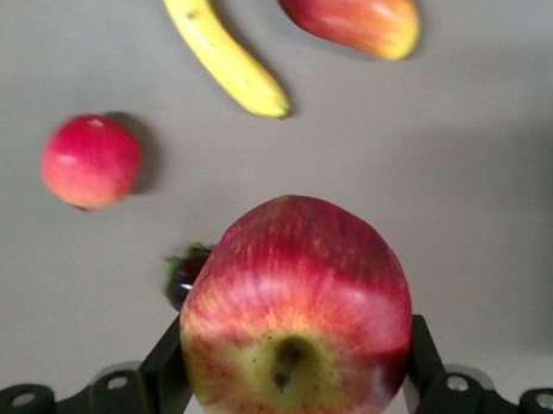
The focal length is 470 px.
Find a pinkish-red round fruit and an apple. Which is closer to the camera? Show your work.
Pinkish-red round fruit: pixel (90, 158), depth ≈ 37.3 cm
Apple: pixel (296, 308), depth ≈ 12.0 cm
Comparison: 12.0 < 37.3
Closer: apple
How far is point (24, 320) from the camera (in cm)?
49.7
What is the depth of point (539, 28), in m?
0.375
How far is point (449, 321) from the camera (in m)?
0.452
